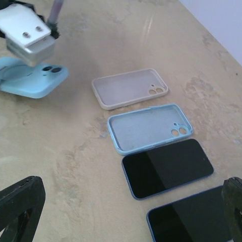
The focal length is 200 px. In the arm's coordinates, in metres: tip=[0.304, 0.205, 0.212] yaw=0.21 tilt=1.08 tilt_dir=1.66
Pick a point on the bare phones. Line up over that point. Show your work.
Bare phones: at (166, 166)
Where the gripper would land: (99, 231)
Offset right in the image ~ 0.097 m
Offset up in the image ~ 0.094 m
Image right, in the arm's axes = (cos(yaw), sin(yaw)) = (cos(0.21), sin(0.21)) = (0.978, 0.208)
Image up, in the arm's axes = (-sin(yaw), cos(yaw)) = (-0.208, 0.978)
Move = offset right * image right + offset up * image up = 0.097 * (0.978, 0.208) + 0.094 * (-0.208, 0.978) = (0.075, 0.112) m
Goal = tip + move = (0.304, 0.205) + (0.075, 0.112) = (0.379, 0.317) m
Length of the move = sqrt(0.075**2 + 0.112**2) = 0.135 m
Lined up already (within 0.02 m)? 0.135 >= 0.02, so no
